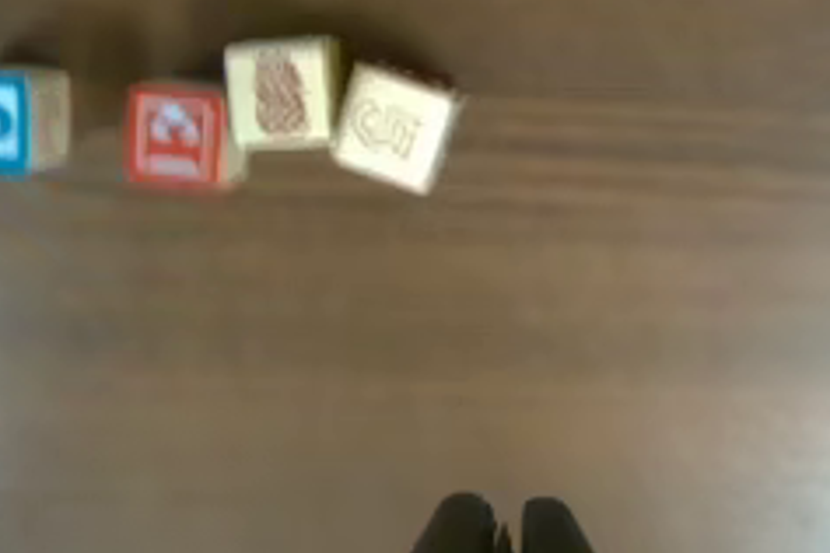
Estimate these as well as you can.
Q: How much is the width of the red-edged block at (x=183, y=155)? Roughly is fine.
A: 3 cm.
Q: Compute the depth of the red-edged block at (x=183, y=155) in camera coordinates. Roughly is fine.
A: 35 cm.
